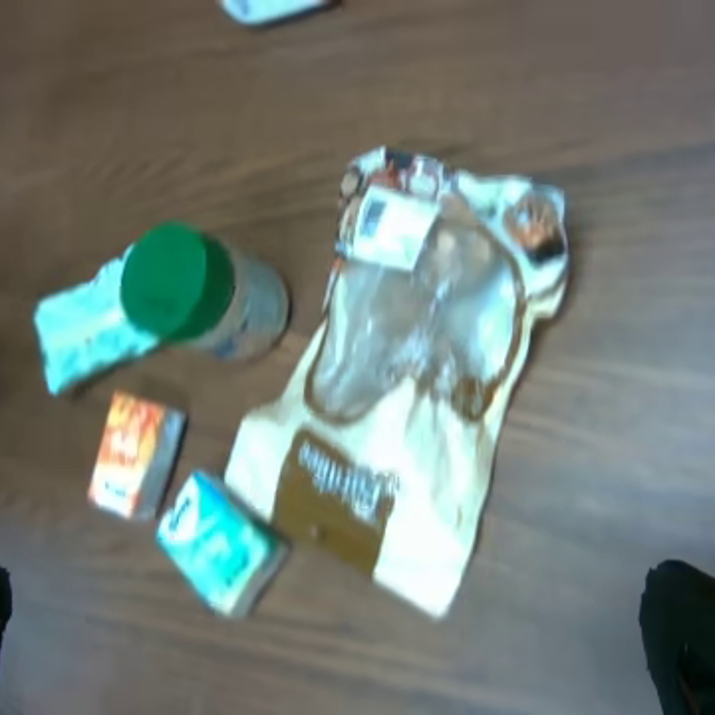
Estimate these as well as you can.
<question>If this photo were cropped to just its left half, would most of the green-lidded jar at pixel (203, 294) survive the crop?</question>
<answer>yes</answer>
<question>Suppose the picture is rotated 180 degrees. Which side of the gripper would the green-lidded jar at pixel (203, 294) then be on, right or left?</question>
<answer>right</answer>
